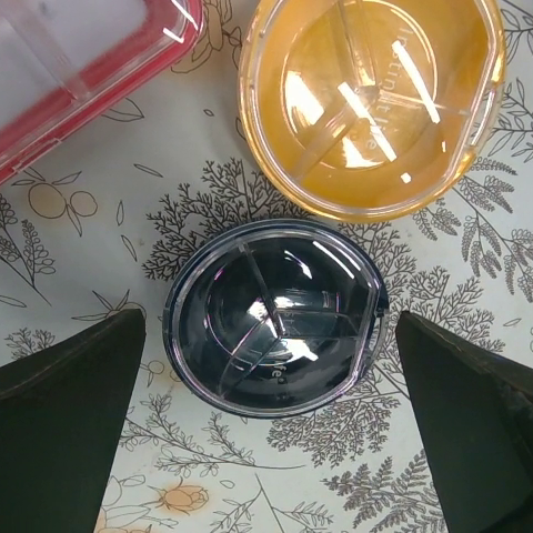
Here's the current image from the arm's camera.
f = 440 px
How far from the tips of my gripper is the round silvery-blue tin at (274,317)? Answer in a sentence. The gap between the jaw tips and the round silvery-blue tin at (274,317) is about 0.5 centimeters.
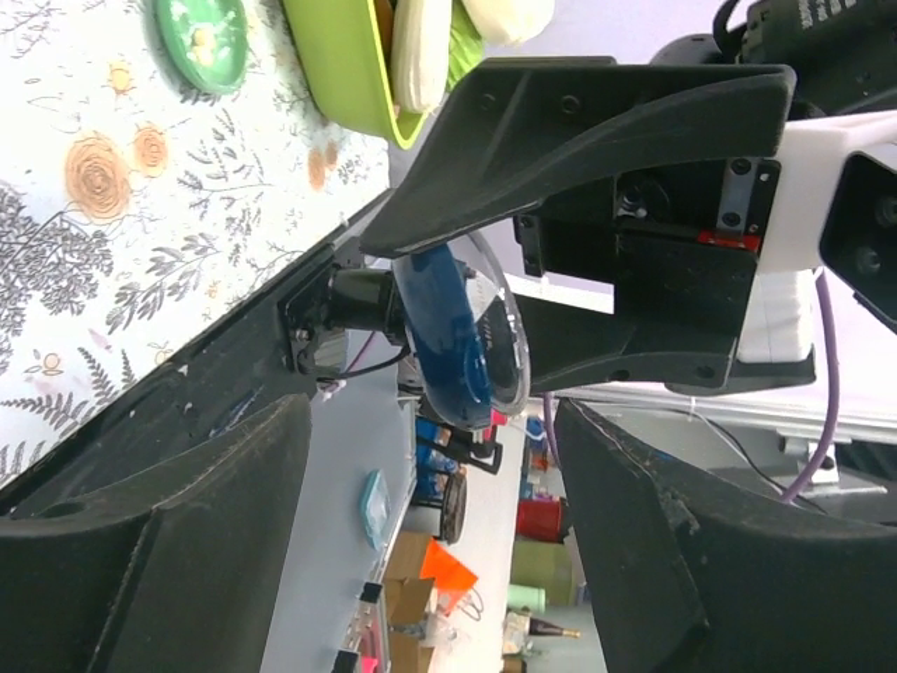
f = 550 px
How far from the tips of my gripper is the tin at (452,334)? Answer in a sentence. The gap between the jaw tips and the tin at (452,334) is about 2.2 centimeters.
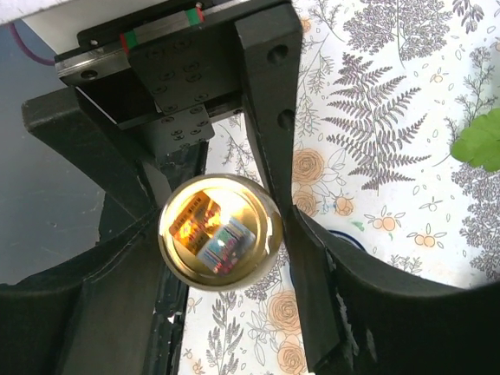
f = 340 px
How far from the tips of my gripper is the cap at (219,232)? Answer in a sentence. The gap between the jaw tips and the cap at (219,232) is about 3.5 centimeters.
